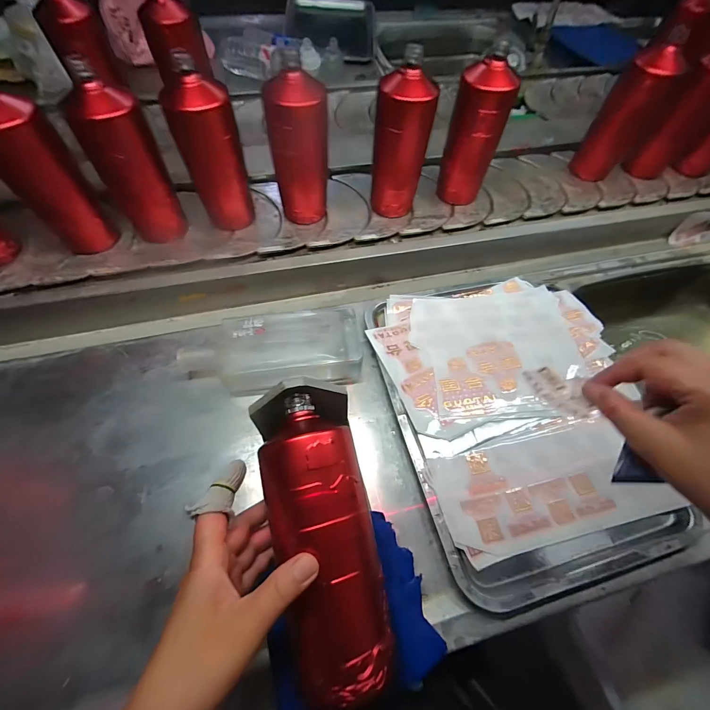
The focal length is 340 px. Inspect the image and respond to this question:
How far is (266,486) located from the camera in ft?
0.89

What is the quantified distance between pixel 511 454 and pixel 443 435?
84 millimetres

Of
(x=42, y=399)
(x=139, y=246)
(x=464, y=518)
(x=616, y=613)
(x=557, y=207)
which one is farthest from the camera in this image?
(x=616, y=613)

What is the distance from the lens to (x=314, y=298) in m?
0.55

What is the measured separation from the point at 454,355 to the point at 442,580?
26.5 centimetres

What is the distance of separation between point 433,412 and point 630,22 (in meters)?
1.53

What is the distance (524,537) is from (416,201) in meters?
0.53

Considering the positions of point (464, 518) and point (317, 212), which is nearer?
point (464, 518)

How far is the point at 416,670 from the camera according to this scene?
0.849ft

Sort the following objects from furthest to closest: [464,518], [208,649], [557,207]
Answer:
[557,207] → [464,518] → [208,649]

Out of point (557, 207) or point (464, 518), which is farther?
point (557, 207)

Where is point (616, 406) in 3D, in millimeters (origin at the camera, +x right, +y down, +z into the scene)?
(193, 38, 249)

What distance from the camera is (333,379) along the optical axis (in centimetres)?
43.4

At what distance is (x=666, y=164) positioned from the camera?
2.151 ft

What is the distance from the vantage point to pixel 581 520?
1.188ft

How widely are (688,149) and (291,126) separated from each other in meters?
0.74

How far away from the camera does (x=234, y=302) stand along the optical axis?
20.54 inches

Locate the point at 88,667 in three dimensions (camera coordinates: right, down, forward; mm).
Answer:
(-232, 272, 295)

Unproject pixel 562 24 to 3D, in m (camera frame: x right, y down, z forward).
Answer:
(0.665, -1.059, 1.087)

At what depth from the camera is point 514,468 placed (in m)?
0.40

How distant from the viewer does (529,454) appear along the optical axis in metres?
0.41

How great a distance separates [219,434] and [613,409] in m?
0.42

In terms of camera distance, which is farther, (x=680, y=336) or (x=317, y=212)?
(x=680, y=336)
